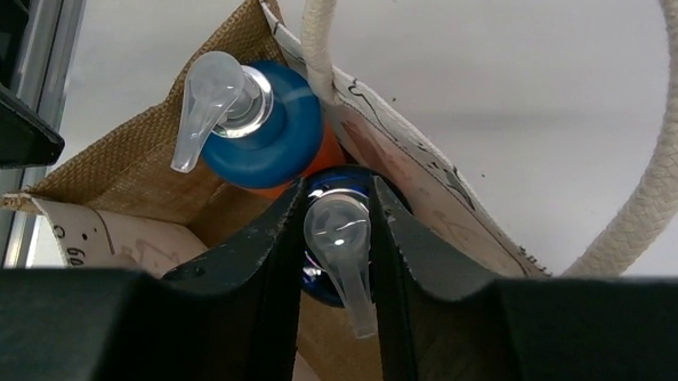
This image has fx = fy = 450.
Can you see the tan canvas bag? (Y/N)
Y
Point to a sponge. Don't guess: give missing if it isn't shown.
missing
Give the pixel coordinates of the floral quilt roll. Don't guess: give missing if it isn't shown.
missing
